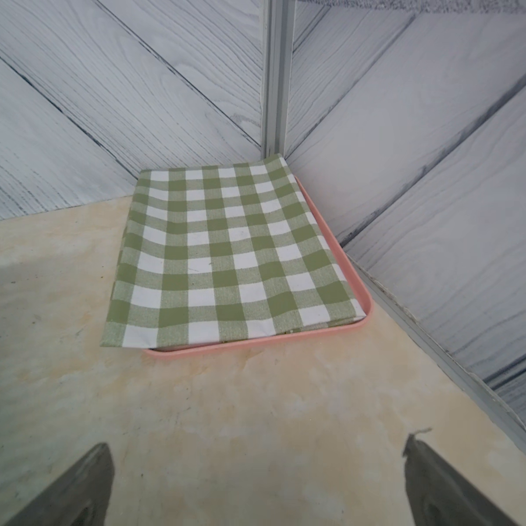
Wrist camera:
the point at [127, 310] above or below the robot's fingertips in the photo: above
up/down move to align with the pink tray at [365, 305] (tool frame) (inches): 2.2 down
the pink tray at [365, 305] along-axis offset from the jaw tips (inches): 6.7
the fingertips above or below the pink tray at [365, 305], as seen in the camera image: below
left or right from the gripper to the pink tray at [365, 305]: right
